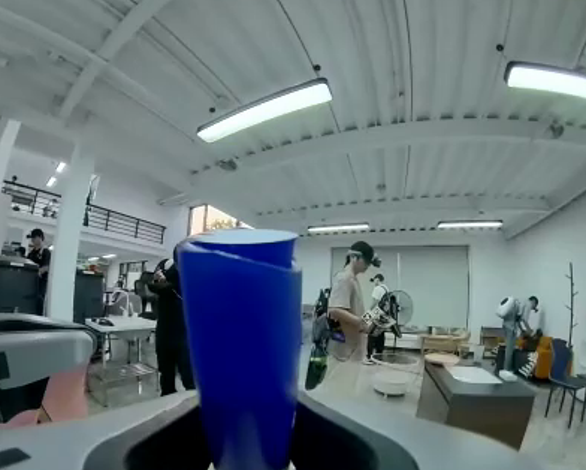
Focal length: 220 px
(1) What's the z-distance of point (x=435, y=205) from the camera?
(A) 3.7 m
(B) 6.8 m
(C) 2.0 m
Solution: A
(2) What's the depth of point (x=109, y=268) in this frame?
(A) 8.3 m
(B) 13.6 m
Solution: A
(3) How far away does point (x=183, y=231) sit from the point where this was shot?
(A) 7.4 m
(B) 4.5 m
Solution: A
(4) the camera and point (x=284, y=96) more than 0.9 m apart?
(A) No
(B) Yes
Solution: B
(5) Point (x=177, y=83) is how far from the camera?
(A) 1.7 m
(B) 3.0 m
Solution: A
